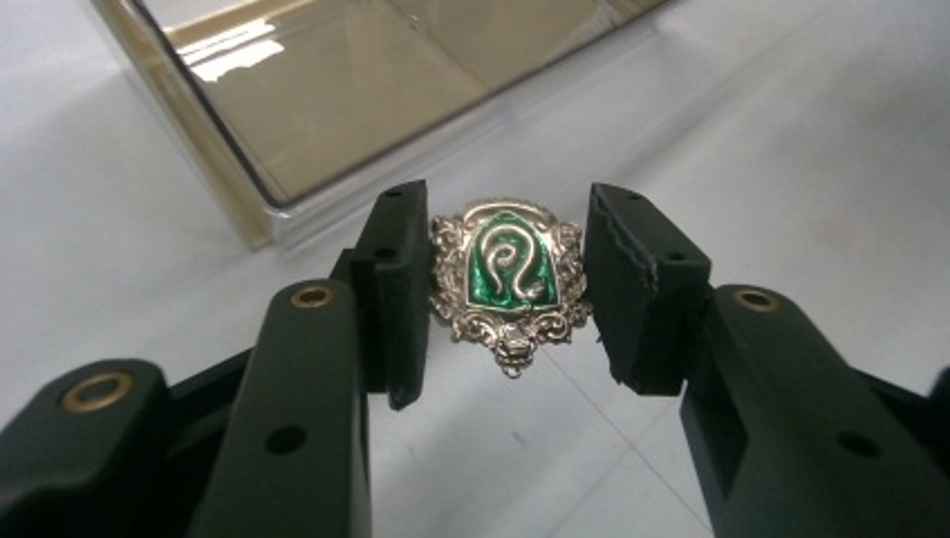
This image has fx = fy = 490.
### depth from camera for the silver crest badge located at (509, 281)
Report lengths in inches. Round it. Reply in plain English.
Approximately 3 in.

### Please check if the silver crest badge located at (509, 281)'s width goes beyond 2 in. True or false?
false

